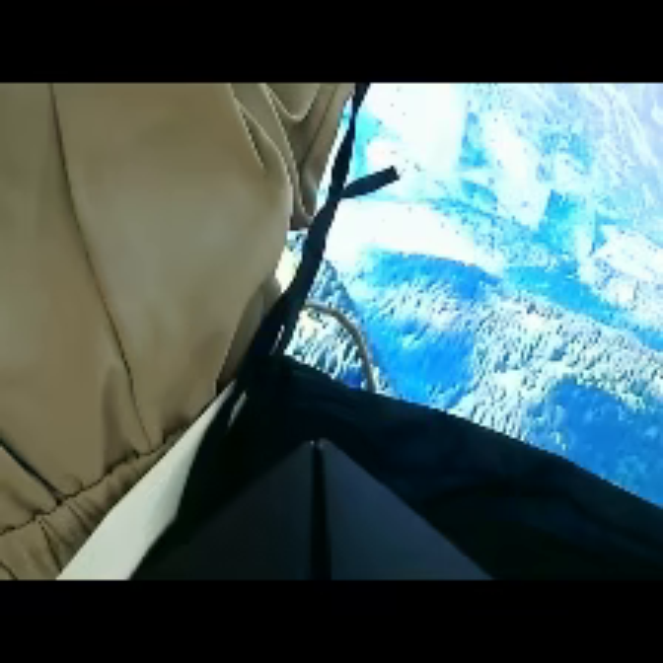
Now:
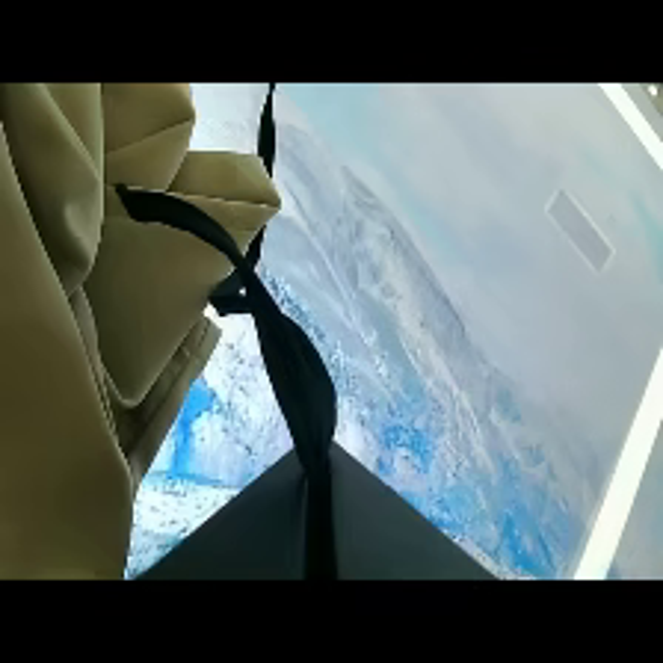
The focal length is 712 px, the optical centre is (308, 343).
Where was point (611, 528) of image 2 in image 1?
out of view
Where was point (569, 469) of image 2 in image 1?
out of view
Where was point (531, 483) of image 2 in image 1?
out of view
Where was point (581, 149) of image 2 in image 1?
out of view
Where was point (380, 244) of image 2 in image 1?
out of view
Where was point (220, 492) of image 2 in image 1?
[390, 207]
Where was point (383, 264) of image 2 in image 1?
out of view
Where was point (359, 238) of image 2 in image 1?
out of view
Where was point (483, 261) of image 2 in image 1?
out of view
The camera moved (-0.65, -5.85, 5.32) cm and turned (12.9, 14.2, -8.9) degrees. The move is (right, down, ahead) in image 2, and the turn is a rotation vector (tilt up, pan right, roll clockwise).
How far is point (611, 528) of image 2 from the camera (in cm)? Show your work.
Match in image 1: out of view, so can't triangulate
Depth by eye ≈ 49.0 cm
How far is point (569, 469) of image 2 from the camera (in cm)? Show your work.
Match in image 1: out of view, so can't triangulate
Depth by eye ≈ 48.3 cm
